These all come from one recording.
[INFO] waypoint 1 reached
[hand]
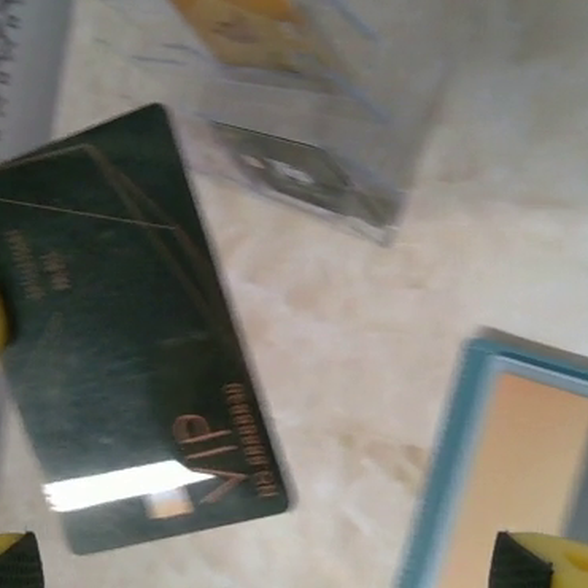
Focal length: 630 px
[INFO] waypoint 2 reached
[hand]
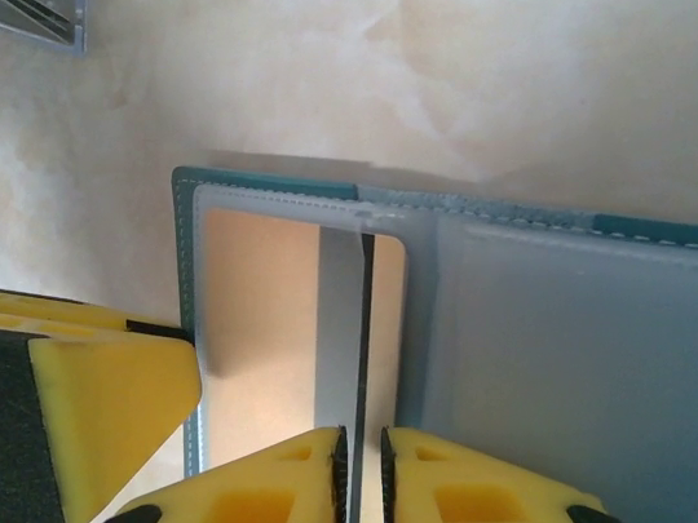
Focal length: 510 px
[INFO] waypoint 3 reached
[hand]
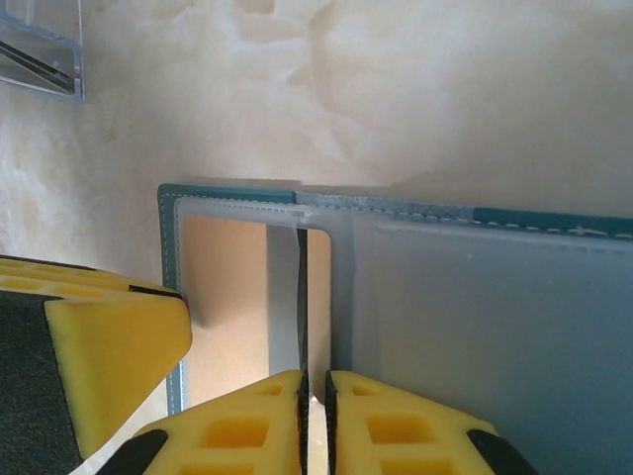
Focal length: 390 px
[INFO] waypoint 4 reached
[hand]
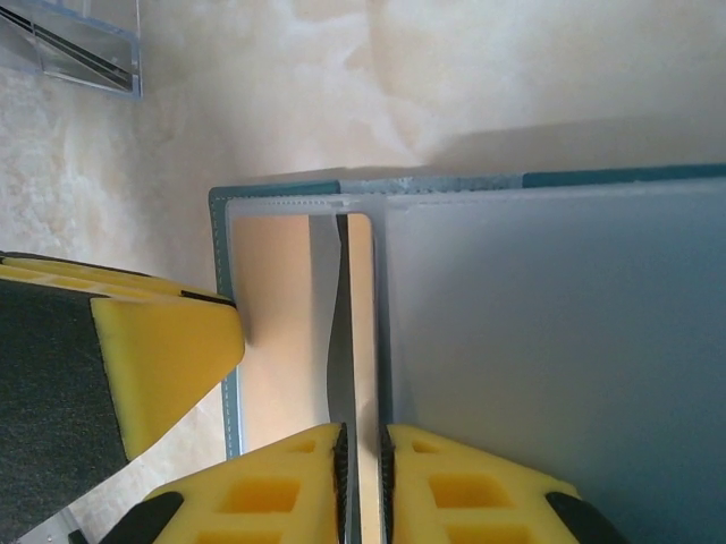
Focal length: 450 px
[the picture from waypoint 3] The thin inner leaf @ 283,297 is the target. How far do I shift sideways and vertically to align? Go 0.9 cm left and 1.8 cm up.
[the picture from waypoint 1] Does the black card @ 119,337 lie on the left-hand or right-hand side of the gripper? I'd say left.
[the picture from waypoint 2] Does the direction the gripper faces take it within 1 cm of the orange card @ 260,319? No
